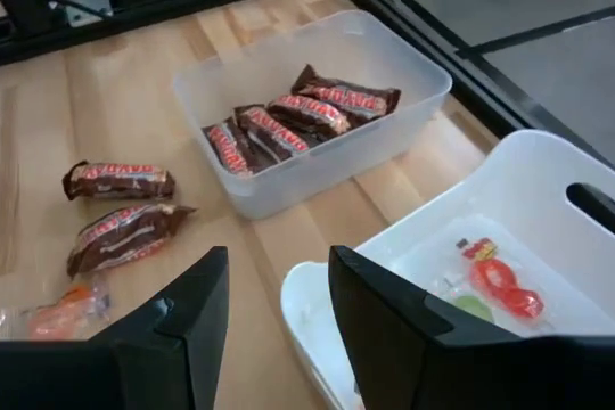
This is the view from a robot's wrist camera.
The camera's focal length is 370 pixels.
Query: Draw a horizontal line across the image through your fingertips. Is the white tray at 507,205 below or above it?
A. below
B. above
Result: B
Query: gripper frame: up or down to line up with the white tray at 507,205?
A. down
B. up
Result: A
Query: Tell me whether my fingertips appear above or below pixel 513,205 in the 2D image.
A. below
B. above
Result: A
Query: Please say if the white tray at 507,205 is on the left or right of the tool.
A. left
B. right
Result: B
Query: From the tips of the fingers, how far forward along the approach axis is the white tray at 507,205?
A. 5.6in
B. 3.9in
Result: A
